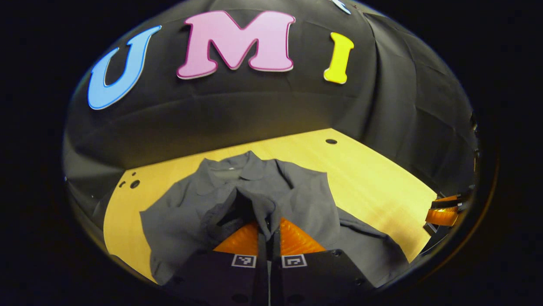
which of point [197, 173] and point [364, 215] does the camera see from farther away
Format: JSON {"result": "point [197, 173]"}
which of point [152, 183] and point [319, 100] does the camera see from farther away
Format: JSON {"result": "point [319, 100]"}
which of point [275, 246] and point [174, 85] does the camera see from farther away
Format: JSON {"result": "point [174, 85]"}
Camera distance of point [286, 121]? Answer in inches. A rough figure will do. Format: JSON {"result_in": 22}
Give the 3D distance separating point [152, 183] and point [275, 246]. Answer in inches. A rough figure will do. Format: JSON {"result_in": 20}
